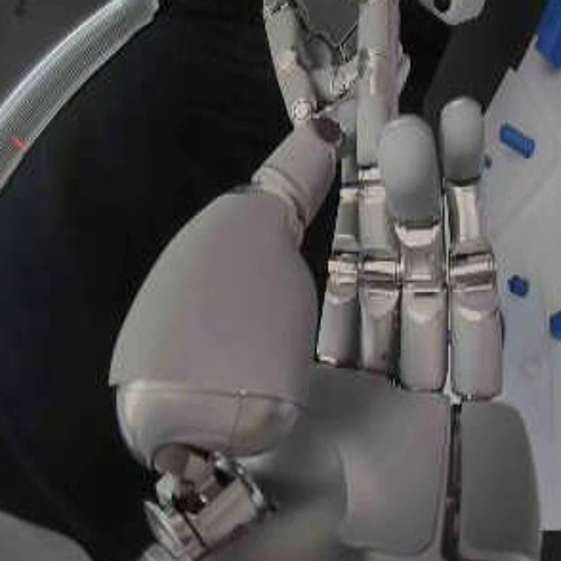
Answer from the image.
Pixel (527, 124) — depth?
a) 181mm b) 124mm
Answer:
a
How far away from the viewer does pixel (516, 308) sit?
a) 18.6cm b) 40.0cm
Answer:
a
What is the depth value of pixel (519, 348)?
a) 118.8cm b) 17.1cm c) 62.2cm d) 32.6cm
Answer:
b
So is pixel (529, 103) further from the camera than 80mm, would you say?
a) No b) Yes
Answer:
b
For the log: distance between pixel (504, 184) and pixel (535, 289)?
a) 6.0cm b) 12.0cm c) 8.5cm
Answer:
b
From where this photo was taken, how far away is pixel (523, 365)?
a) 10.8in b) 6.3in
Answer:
b
